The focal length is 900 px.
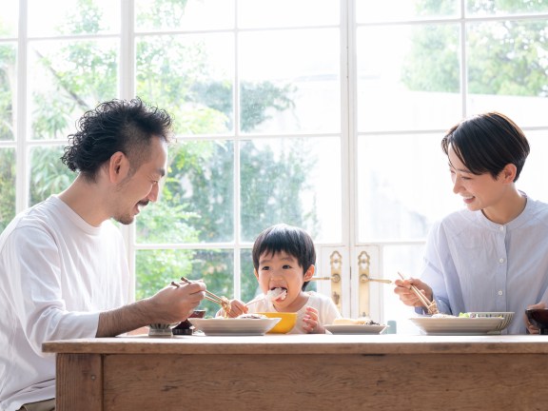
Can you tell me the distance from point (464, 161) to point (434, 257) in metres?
0.32

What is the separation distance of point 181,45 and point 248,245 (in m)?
0.97

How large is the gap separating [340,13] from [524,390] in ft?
8.56

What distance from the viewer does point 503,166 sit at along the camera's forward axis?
2.56 meters

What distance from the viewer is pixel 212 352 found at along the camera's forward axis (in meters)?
1.65

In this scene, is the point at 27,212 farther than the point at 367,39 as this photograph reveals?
No

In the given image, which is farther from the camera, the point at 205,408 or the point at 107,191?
the point at 107,191

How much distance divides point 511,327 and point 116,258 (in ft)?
3.78

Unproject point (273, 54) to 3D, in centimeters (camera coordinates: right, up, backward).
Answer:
(0, 67, -400)

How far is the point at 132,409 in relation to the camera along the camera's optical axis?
167cm

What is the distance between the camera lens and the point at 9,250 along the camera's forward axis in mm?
2265

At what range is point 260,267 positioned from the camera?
3024 mm

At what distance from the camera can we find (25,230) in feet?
7.43

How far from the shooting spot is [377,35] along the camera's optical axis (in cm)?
392

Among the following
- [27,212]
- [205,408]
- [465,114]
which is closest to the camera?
[205,408]

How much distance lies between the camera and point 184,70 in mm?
4080

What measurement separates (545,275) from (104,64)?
2.37 meters

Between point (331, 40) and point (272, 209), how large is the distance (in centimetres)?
78

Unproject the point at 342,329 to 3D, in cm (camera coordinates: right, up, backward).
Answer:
(17, -30, -220)

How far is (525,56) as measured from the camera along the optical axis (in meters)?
3.82

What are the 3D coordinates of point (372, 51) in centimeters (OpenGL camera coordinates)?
(43, 66, -391)

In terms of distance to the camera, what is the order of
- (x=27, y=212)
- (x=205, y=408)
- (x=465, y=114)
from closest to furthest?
(x=205, y=408), (x=27, y=212), (x=465, y=114)
